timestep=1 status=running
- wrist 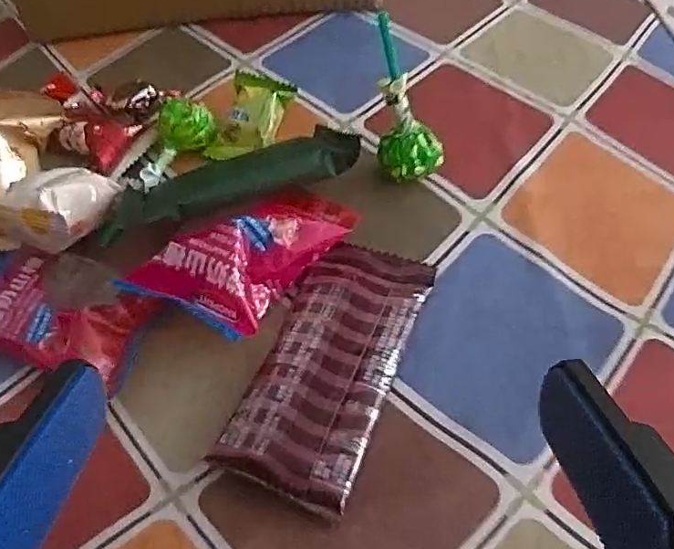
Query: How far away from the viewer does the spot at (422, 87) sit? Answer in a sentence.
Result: The camera depth at the spot at (422, 87) is 10.1 in.
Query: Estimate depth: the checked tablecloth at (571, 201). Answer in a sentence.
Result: In camera coordinates, the checked tablecloth at (571, 201) has a depth of 8.4 in.
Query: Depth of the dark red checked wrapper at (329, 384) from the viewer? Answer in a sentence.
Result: The distance from the camera to the dark red checked wrapper at (329, 384) is 6.6 in.
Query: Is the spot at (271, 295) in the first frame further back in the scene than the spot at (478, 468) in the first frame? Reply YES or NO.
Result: YES.
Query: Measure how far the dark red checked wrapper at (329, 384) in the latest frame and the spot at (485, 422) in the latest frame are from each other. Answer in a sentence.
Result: Taking depth into account, the dark red checked wrapper at (329, 384) in the latest frame and the spot at (485, 422) in the latest frame are 2.0 in apart.
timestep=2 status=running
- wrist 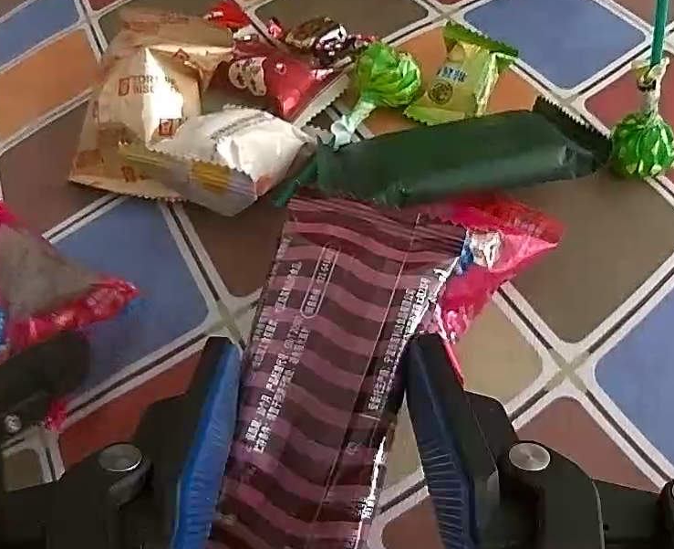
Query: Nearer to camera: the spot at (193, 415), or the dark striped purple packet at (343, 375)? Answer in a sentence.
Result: Of the spot at (193, 415) and the dark striped purple packet at (343, 375), the one in front from the camera's view is the spot at (193, 415).
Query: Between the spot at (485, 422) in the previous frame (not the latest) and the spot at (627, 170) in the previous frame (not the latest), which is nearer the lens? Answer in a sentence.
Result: The nearer to the camera, of the spot at (627, 170) in the previous frame (not the latest) and the spot at (485, 422) in the previous frame (not the latest), is the spot at (485, 422) in the previous frame (not the latest).
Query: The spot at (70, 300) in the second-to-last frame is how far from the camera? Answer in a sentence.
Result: In camera coordinates, the spot at (70, 300) in the second-to-last frame has a depth of 7.4 in.
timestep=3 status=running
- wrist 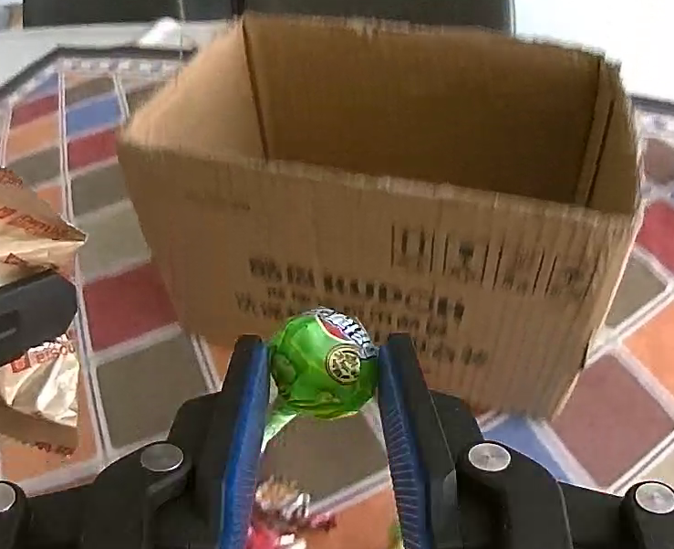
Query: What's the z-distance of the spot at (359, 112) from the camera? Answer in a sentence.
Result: Along the camera's viewing axis, the spot at (359, 112) is 13.7 in out.
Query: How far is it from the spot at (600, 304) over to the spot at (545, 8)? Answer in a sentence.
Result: The distance separating the spot at (600, 304) and the spot at (545, 8) is roughly 50.6 in.
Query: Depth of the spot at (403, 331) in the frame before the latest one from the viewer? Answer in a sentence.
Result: The distance between the lens and the spot at (403, 331) in the frame before the latest one is 4.7 in.
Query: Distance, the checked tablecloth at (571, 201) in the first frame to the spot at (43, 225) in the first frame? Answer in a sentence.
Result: The spot at (43, 225) in the first frame lies at a distance from the checked tablecloth at (571, 201) in the first frame of about 8.0 in.
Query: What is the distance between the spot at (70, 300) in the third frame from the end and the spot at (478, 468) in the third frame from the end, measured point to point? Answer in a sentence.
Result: The spot at (70, 300) in the third frame from the end and the spot at (478, 468) in the third frame from the end sit about 5.8 in from each other.
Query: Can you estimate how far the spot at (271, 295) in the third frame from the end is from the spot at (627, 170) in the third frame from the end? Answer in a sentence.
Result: The 3D distance between the spot at (627, 170) in the third frame from the end and the spot at (271, 295) in the third frame from the end comes to 6.3 in.
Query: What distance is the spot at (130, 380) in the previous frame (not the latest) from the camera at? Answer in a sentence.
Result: The spot at (130, 380) in the previous frame (not the latest) sits 6.7 in from the camera.
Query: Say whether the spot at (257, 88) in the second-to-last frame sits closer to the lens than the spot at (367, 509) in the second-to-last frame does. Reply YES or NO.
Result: NO.
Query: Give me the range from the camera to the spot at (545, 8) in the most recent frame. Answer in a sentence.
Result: The spot at (545, 8) in the most recent frame sits 48.3 in from the camera.
